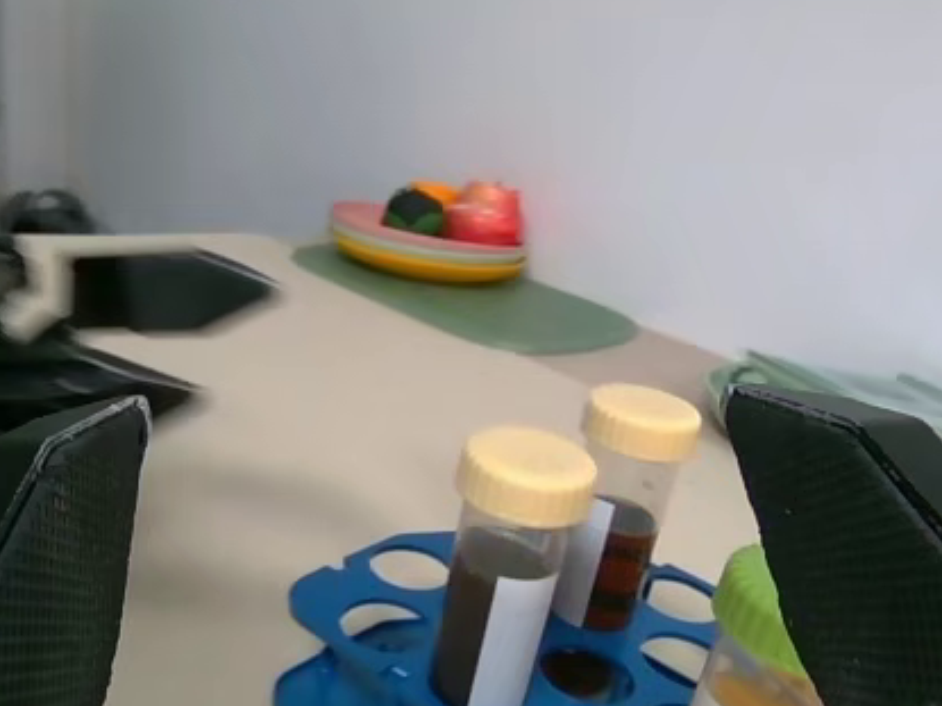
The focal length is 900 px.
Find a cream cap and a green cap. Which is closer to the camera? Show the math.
Cream cap: pixel (523, 475), depth ≈ 21.7 cm
Green cap: pixel (745, 600), depth ≈ 18.8 cm
Compare the depths: 18.8 < 21.7
Answer: green cap
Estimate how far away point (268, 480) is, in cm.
43.5
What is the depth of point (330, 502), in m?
0.42
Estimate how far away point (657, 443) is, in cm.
26.3
